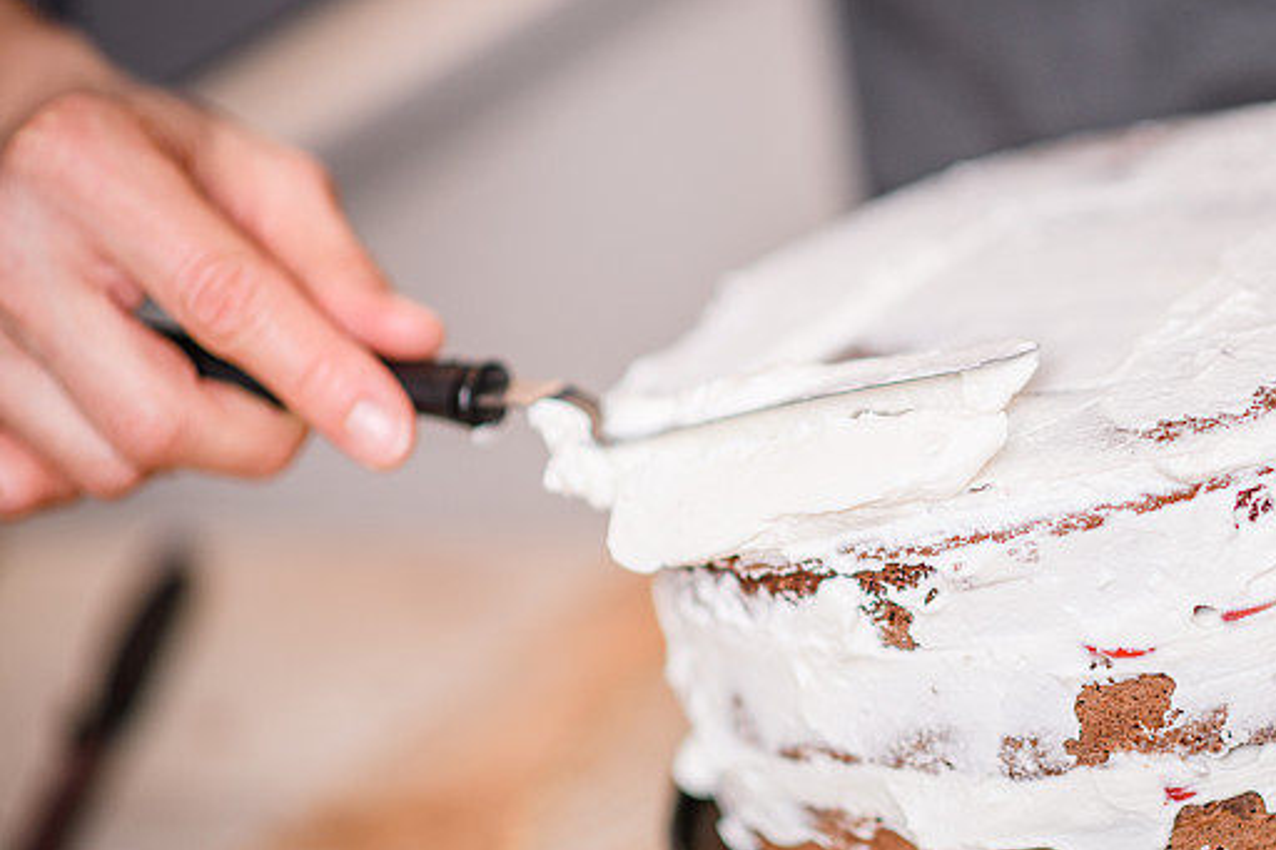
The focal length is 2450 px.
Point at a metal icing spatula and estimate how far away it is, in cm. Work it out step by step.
Location: (507, 395)
Edge pixels: (148, 320), (1023, 357)
Apparent size = √((1023 - 148)² + (357 - 320)²) = 876 px
Actual size ≈ 22.4 cm
Distance = focal length × actual size / apparent size = 2450 × 22.4 / 876 = 62.6 cm
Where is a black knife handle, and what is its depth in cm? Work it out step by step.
Location: (412, 375)
Edge pixels: (148, 325), (504, 395)
Apparent size = √((504 - 148)² + (395 - 325)²) = 363 px
Actual size ≈ 9.3 cm
Distance = focal length × actual size / apparent size = 2450 × 9.3 / 363 = 62.8 cm
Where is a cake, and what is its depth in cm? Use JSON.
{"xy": [1155, 502], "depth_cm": 52.3}
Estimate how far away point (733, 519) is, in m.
0.557
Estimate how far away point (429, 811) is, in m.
0.818
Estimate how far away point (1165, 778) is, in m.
0.550
